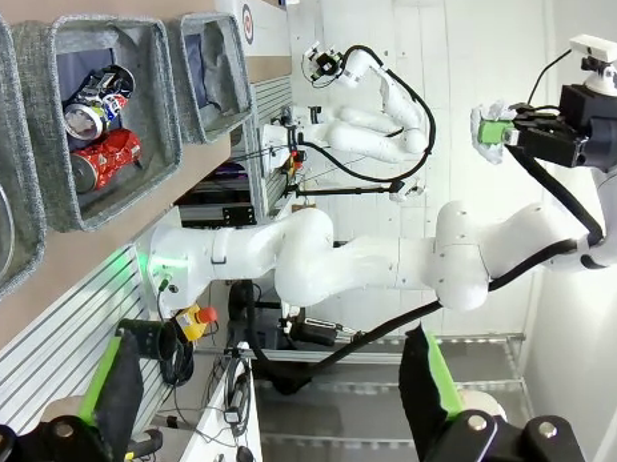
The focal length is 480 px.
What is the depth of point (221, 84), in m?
1.00
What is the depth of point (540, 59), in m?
3.16
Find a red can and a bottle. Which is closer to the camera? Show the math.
Red can: at (100, 159), depth ≈ 55.0 cm
Bottle: at (192, 321), depth ≈ 113.0 cm
Depths: 55.0 < 113.0
Closer: red can
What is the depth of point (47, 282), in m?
0.52
